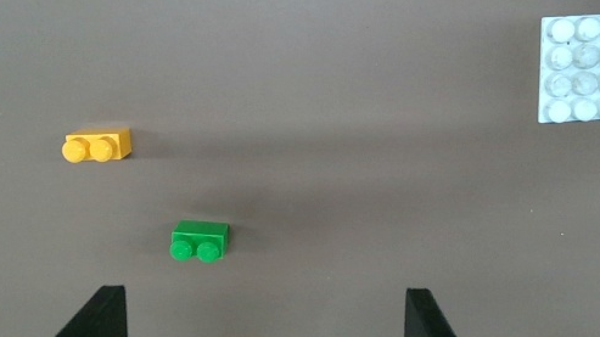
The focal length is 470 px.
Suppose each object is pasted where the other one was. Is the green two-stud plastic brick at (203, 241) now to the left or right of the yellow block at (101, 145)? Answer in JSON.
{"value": "left"}
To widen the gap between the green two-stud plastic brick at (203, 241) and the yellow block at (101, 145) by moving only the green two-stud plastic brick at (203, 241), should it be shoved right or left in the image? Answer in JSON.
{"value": "right"}
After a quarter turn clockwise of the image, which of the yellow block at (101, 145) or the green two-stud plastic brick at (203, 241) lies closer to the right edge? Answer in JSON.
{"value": "the yellow block"}
